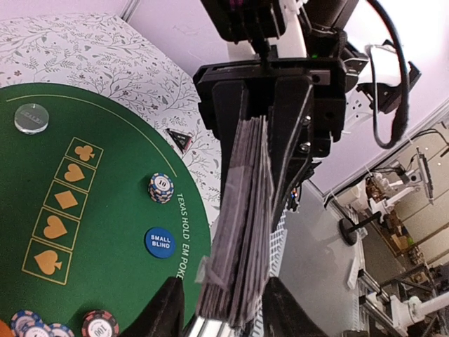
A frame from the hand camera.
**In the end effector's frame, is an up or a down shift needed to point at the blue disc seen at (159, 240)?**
Down

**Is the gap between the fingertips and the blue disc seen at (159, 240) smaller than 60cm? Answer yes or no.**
Yes

